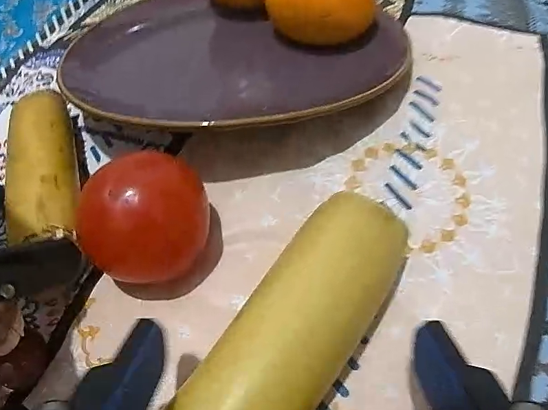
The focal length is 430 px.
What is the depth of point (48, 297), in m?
0.156
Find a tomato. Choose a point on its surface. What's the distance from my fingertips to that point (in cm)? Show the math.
Where the fingertips would meet: at (289, 339), depth ≈ 12.9 cm
Tomato: at (144, 215), depth ≈ 13.1 cm
Ahead = object depth − fingertip depth = 13.1 − 12.9 = 0.2 cm
Right of the fingertips ≈ -4.6 cm
Down from the fingertips ≈ -3.9 cm
Total distance = √(ahead² + right² + down²) = √(0.2² + (-4.6)² + (-3.9)²) = 6.0 cm
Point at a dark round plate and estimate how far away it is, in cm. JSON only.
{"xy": [174, 64], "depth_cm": 22.3}
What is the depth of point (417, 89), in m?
0.199
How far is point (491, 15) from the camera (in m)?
0.243
